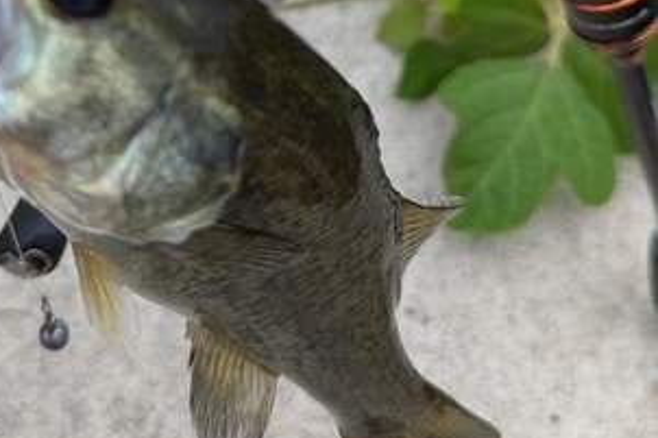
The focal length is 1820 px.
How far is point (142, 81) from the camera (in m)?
0.373
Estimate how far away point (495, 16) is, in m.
0.654
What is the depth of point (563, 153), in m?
0.608
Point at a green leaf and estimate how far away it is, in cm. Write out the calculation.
Position in the image: (521, 142)
Endpoints: (454, 136), (613, 151)
Size in the image = √((613 − 454)² + (151 − 136)²) = 160 px
Physical size ≈ 5.4 cm
Distance from the camera = focal length × physical size / size in the image = 1820 × 5.4 / 160 = 61.4 cm
